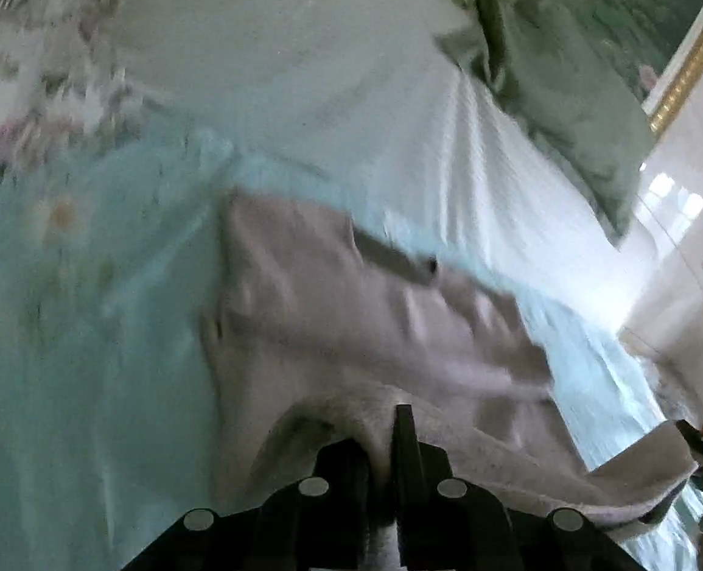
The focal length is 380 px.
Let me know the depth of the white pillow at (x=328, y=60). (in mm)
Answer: 495 millimeters
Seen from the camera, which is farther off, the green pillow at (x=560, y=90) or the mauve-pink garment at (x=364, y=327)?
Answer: The green pillow
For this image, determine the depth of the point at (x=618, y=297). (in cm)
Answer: 85.6 centimeters
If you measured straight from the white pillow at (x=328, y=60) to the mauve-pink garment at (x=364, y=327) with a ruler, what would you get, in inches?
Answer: 15.8 inches
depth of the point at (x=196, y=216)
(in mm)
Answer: 403 millimeters
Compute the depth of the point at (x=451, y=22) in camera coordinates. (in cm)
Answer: 48.1 centimeters
